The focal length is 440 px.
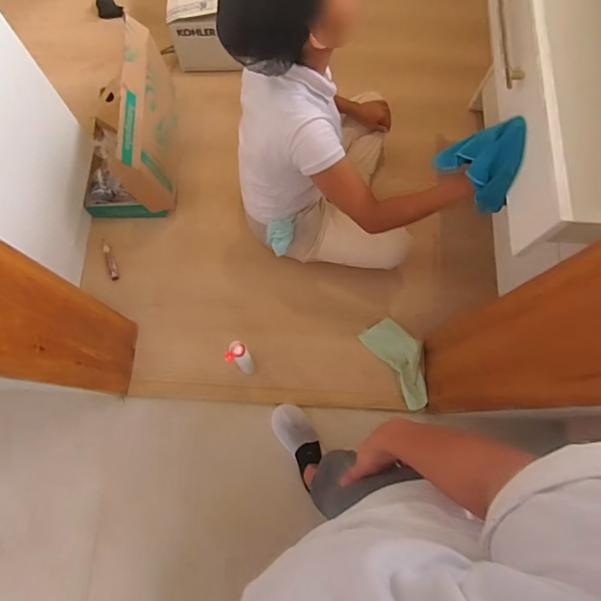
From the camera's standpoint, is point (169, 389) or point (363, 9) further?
point (363, 9)

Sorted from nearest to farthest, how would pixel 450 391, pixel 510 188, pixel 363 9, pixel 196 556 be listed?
pixel 510 188
pixel 450 391
pixel 196 556
pixel 363 9

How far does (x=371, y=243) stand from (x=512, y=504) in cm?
102.6

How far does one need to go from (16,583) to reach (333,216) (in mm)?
1421

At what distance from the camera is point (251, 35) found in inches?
30.90

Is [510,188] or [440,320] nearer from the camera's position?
[510,188]

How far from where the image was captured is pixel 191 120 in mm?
1418

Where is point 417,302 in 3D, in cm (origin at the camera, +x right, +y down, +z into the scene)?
(34.8, 0.3, 132.8)

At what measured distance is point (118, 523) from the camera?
1.27 meters

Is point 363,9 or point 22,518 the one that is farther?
point 363,9

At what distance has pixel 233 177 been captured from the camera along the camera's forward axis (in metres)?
1.42

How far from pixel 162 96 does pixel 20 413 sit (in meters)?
1.09

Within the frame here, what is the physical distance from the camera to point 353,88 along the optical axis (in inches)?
62.37

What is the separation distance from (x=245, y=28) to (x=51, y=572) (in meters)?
1.52

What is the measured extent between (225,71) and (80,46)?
20.75 inches

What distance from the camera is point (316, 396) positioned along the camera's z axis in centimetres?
129.1

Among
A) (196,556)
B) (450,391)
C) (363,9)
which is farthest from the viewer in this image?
(363,9)

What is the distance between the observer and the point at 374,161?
1375 millimetres

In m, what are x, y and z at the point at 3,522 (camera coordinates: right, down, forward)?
(-0.905, 0.673, 1.296)

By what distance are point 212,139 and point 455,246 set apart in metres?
0.87

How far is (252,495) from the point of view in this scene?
1.25 m

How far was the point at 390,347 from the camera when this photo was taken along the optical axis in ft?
4.27

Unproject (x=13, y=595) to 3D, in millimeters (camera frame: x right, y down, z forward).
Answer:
(-846, 865, 1258)
